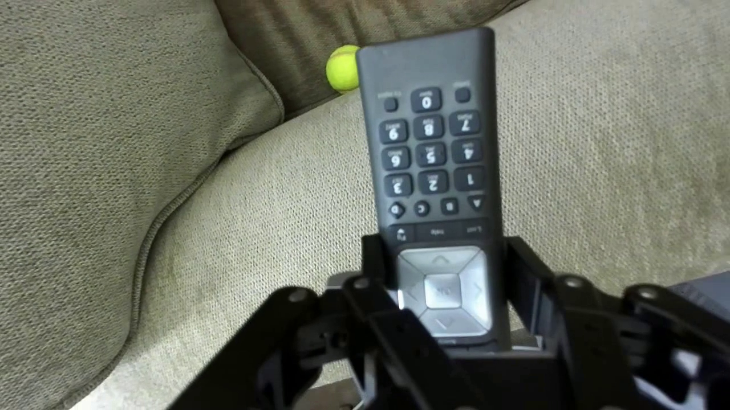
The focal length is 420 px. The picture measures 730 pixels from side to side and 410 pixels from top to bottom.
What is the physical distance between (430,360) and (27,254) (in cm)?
32.6

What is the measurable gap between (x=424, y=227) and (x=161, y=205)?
32.3cm

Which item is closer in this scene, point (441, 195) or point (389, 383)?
point (389, 383)

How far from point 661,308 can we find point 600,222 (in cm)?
22.7

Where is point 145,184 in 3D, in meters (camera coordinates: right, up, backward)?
(-0.193, 0.020, -0.365)

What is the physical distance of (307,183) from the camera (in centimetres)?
37.1

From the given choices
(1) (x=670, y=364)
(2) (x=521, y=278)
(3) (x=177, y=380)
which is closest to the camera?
(1) (x=670, y=364)

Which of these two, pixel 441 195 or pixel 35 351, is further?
pixel 35 351

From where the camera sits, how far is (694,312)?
0.108 m

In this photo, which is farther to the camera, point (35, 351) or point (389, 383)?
point (35, 351)

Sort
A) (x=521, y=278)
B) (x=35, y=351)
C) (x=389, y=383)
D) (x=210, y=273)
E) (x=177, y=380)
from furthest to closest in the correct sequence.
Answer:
(x=177, y=380) → (x=210, y=273) → (x=35, y=351) → (x=521, y=278) → (x=389, y=383)

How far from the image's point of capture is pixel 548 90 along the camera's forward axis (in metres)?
0.318

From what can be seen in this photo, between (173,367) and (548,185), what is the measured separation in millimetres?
375

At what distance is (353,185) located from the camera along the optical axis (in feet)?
1.161

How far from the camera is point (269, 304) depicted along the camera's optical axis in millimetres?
114

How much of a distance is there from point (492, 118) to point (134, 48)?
344mm

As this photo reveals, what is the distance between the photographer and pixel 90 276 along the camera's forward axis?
13.03 inches

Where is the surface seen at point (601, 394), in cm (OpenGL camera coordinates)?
(4.1, -3.3, -7.4)

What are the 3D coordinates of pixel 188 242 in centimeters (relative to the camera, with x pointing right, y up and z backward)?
(-16.9, -3.3, -39.5)

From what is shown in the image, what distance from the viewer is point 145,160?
1.189 feet

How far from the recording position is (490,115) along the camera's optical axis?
0.143 m

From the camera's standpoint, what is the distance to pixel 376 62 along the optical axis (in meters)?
0.148

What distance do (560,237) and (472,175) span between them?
211mm
